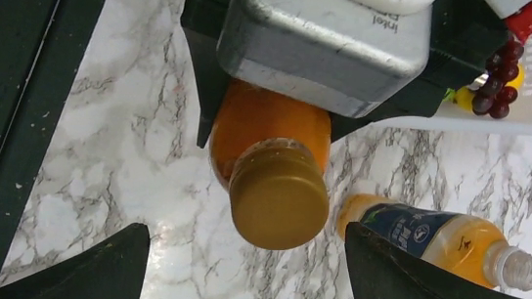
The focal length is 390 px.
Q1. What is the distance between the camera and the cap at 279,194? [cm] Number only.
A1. 14.7

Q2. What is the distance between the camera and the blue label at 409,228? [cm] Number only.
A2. 35.0

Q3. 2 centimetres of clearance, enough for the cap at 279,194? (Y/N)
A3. N.

